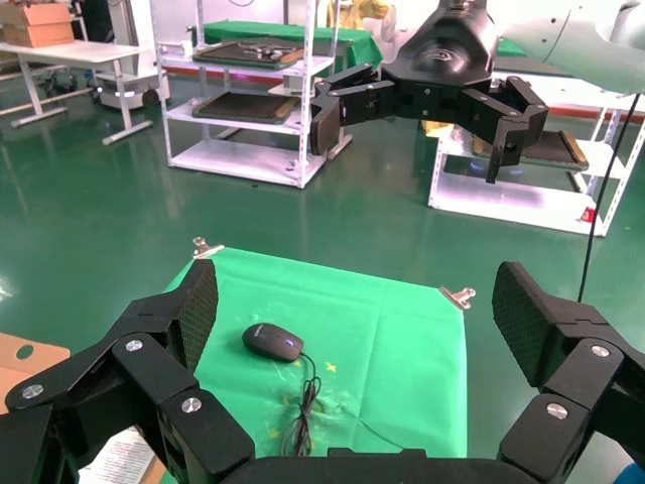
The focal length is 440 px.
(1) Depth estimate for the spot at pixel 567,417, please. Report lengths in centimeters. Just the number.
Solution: 8.1
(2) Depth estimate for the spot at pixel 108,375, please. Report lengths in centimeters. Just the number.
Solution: 10.6
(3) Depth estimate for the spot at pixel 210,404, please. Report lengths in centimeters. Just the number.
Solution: 8.7
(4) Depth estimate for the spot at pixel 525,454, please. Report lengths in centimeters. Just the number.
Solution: 7.3
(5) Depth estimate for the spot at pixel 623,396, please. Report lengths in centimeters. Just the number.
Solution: 9.7
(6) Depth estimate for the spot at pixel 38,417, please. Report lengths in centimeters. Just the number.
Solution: 8.5
